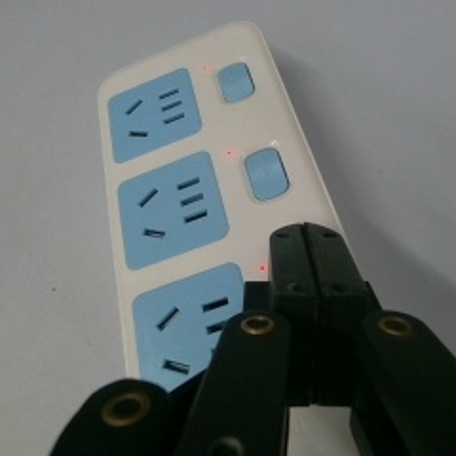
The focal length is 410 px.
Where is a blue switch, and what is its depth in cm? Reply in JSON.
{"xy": [236, 82], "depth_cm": 14.7}
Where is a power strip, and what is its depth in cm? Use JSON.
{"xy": [213, 179], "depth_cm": 13.2}
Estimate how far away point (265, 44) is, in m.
0.152
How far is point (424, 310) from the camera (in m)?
0.128
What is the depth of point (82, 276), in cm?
16.5
